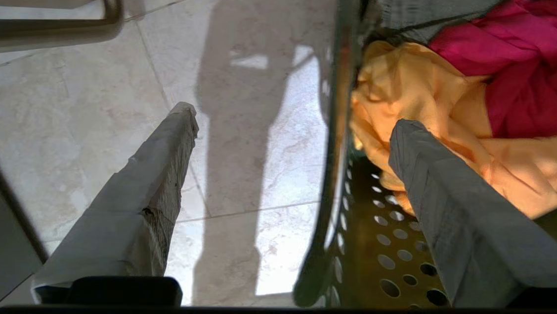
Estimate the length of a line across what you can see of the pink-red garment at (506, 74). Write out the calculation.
Real size ~ 12.8 cm
Edges: (505, 2), (507, 137)
Apparent size = sqrt((507 - 505)**2 + (137 - 2)**2) = 135 px
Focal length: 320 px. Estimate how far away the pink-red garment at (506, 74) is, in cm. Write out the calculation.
Distance from the camera = focal length * real size / apparent size = 320 * 12.8 / 135 = 30.3 cm
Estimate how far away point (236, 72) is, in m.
0.521
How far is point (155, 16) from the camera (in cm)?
51.0
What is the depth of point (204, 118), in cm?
55.6
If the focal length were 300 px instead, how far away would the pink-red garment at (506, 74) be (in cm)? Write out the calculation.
Distance from the camera = focal length * real size / apparent size = 300 * 12.8 / 135 = 28.4 cm
